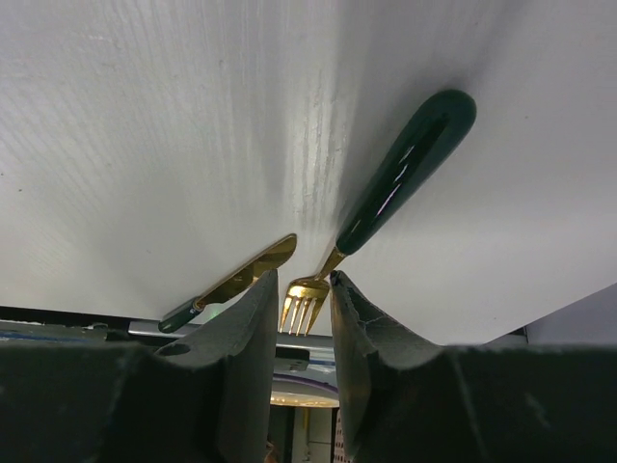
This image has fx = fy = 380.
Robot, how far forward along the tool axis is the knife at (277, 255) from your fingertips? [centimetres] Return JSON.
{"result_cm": 2.5}

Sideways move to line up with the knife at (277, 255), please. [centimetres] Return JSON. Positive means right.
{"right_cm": -1.3}

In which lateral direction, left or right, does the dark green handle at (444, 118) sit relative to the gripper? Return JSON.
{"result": "right"}

